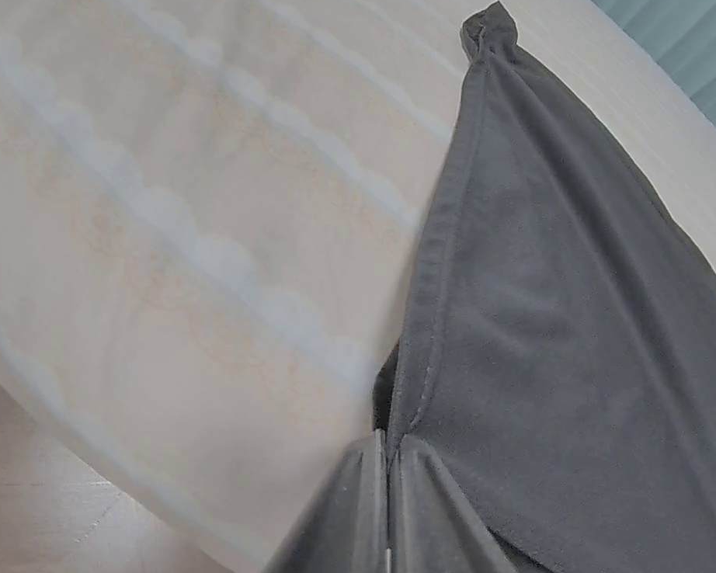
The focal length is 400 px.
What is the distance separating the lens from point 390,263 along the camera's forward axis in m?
0.17

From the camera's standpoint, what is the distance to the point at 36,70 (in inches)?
5.06

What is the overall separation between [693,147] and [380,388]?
0.84 m

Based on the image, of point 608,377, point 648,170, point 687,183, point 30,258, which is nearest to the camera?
point 30,258

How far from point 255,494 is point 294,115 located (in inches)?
6.21

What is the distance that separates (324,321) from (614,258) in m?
0.21

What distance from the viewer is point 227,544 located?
120 mm

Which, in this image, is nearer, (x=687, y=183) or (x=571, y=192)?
(x=571, y=192)

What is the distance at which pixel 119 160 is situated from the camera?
0.442 feet

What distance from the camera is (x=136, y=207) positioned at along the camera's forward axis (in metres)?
0.13

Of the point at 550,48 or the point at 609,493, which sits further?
the point at 550,48

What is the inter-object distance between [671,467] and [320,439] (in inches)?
8.14

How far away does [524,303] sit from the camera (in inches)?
7.31

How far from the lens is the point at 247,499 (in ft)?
0.39

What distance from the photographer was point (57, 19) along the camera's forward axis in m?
0.14

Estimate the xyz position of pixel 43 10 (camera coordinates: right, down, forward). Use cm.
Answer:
(-15.5, -12.6, 13.8)

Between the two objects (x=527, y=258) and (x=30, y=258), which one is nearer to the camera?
(x=30, y=258)

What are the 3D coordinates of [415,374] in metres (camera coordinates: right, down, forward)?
(0.020, 0.032, 0.143)

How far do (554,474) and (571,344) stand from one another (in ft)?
0.22

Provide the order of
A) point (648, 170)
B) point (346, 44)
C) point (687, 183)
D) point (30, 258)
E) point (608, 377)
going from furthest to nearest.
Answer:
point (687, 183) > point (648, 170) > point (346, 44) > point (608, 377) > point (30, 258)

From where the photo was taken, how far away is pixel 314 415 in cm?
13.0

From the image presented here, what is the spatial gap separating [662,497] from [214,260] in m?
0.25

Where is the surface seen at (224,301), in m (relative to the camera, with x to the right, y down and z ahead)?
(-0.044, 0.005, 0.132)
